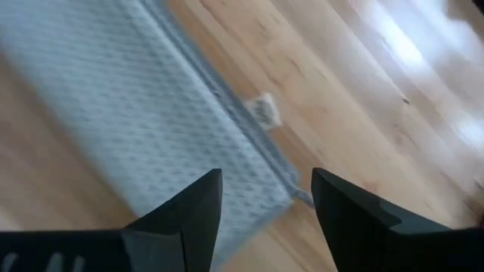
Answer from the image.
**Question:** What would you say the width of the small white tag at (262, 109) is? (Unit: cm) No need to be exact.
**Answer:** 2 centimeters

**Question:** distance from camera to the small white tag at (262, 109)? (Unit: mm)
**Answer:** 182 millimeters

